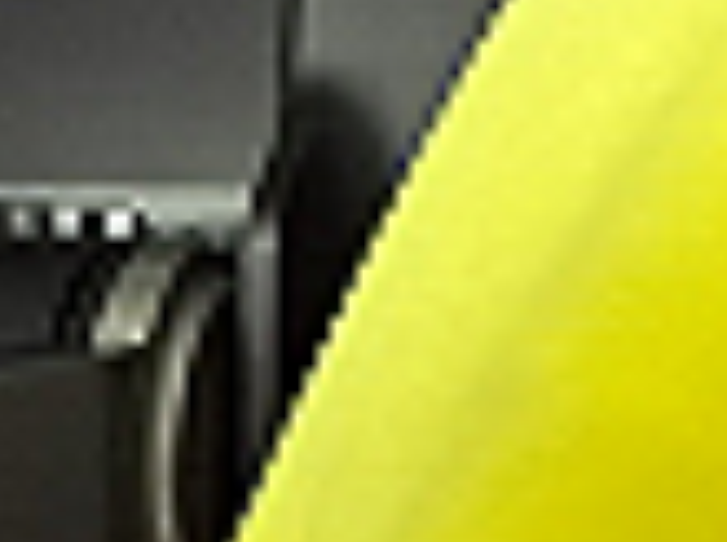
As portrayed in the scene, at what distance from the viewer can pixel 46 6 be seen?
0.463 metres

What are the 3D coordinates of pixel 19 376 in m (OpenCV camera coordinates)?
(-0.081, 0.025, 0.269)

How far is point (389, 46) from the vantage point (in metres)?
0.398

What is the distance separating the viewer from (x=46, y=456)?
0.274m

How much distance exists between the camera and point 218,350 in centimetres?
34.3

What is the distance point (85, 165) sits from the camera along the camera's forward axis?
45.1cm

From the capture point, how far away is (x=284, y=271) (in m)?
0.365

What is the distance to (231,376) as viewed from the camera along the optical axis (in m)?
0.355

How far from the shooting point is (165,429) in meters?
0.312

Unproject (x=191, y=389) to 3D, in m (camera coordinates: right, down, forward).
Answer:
(-0.049, 0.034, 0.326)

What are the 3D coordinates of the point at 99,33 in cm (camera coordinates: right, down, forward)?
(-10.3, -9.1, 45.7)

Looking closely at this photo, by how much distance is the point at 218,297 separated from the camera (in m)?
0.343
